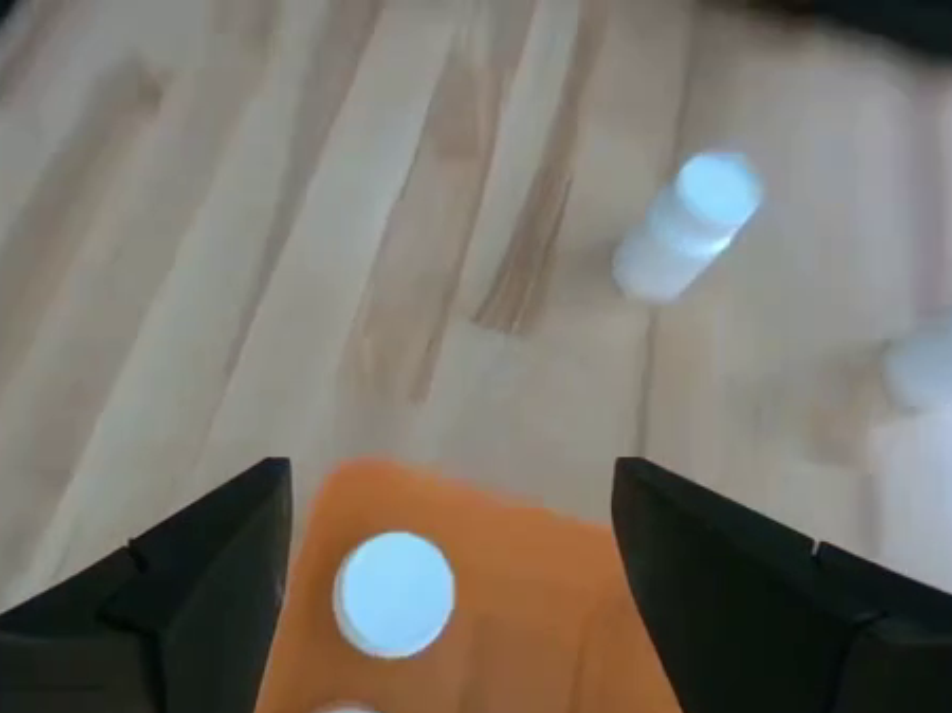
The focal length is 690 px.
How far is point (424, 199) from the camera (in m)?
0.357
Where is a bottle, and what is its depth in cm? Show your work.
Location: (707, 204)
Edge pixels: (625, 294), (745, 162)
Size in pixels = sqrt((745 - 625)**2 + (294 - 162)**2) = 178 px
Physical size ~ 8.0 cm
Distance = focal length * physical size / size in pixels = 690 * 8.0 / 178 = 31.0 cm
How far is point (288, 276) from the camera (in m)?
0.332
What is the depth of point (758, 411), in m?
0.329
